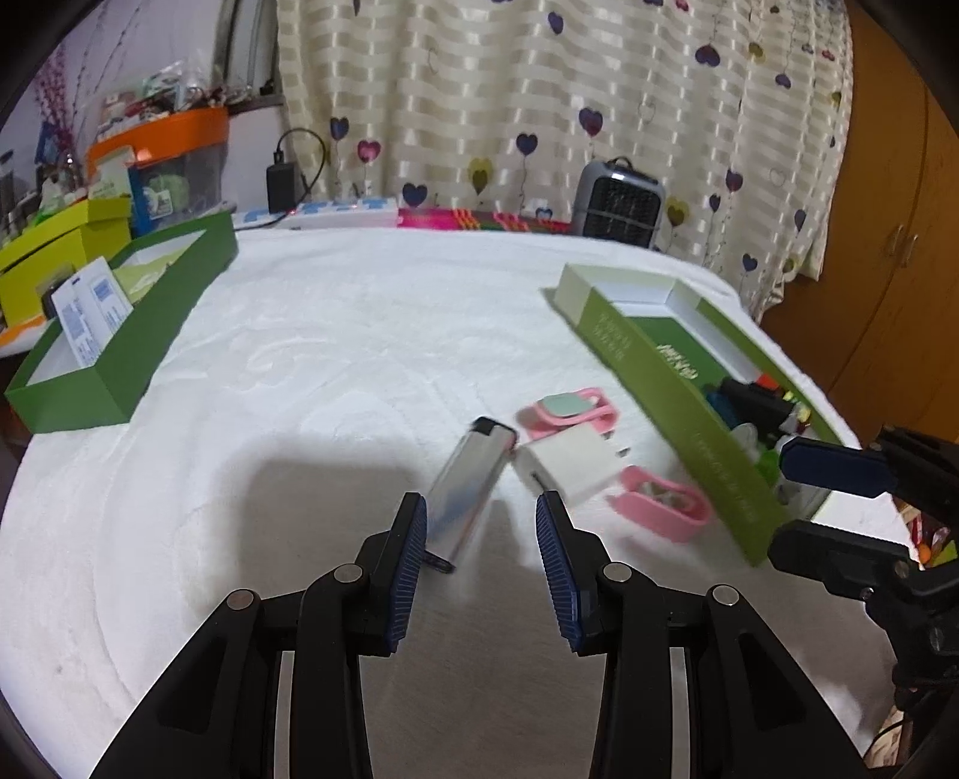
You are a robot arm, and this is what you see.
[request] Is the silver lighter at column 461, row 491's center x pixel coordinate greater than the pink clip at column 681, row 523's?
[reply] no
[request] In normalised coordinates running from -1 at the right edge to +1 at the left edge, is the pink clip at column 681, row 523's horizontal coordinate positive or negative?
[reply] negative
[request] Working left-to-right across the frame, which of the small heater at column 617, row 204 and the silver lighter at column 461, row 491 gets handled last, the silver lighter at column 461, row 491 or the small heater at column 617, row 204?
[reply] the small heater
